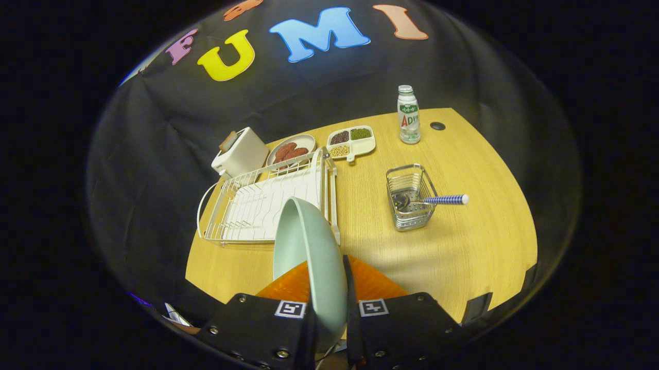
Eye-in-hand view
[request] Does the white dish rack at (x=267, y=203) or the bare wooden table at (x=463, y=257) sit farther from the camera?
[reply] The white dish rack.
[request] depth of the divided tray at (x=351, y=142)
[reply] 507 mm.
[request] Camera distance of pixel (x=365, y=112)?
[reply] 671 mm.
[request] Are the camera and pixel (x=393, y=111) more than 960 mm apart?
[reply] No.
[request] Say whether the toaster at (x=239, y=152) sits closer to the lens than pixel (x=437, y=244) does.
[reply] No.
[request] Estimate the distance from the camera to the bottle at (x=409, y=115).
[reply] 358 mm.
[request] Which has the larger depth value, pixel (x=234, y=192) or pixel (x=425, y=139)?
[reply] Pixel (x=234, y=192).
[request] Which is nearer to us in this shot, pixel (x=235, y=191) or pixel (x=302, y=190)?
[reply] Pixel (x=302, y=190).
